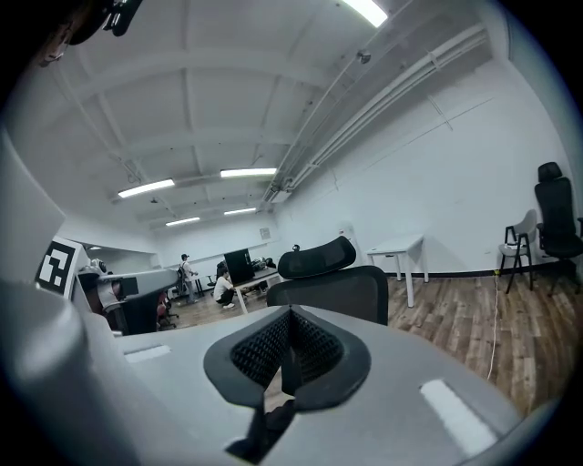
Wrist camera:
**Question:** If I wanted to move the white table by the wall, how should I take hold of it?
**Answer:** Hold opposite edges of its top and lift.

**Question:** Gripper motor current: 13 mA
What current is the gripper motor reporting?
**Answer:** 13 mA

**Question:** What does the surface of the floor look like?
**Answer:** It has a brown wood-plank pattern with visible grain.

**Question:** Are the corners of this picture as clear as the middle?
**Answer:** No, the corners fade to black, as they often do with a fisheye lens.

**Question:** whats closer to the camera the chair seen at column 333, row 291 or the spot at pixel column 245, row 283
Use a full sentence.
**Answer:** Comparing the chair seen at column 333, row 291 with the spot at pixel column 245, row 283, the nearer to the camera is the chair seen at column 333, row 291.

